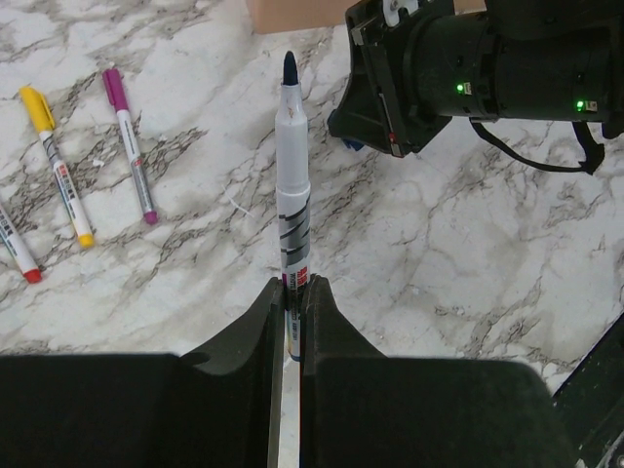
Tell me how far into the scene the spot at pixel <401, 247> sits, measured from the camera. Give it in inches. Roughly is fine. Depth: 14 inches.
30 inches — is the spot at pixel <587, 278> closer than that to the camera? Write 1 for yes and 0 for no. 1
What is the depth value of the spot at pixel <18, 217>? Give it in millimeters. The camera is 290 millimeters from the spot at pixel <18, 217>.
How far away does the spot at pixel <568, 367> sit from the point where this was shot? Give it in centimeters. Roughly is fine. Its depth is about 35 centimeters.
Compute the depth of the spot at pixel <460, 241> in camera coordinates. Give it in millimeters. About 361 millimeters.
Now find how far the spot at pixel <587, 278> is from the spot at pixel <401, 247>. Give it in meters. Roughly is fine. It comes to 0.20 meters.
